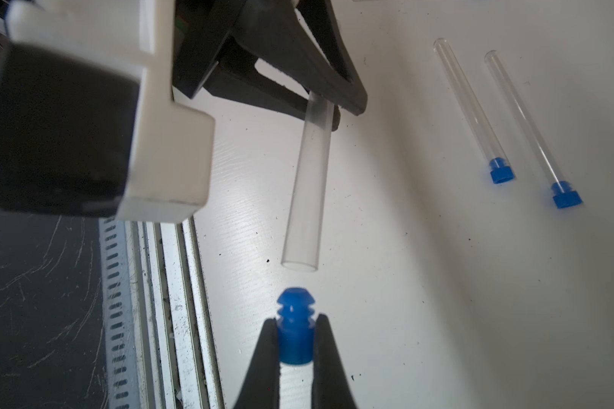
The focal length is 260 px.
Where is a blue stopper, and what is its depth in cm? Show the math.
Pixel: (296, 325)
Endpoints: (277, 326), (314, 326)
Size in pixels = 314 - 277 = 37 px
True size ≈ 1.3 cm
Distance from the camera = focal length × true size / size in pixels = 260 × 1.3 / 37 = 9.1 cm
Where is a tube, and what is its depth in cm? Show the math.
Pixel: (567, 197)
Endpoints: (488, 52), (570, 206)
Size in pixels = √((570 - 488)² + (206 - 52)²) = 174 px
True size ≈ 16.1 cm
Distance from the camera = focal length × true size / size in pixels = 260 × 16.1 / 174 = 24.1 cm
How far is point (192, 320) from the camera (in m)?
0.281
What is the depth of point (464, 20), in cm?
28.8
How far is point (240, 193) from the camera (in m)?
0.301
